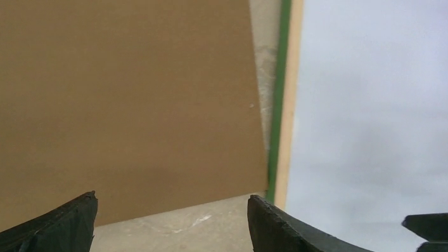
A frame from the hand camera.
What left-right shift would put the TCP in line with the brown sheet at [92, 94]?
left 0.082 m
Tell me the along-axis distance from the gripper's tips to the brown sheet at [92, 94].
0.135 m
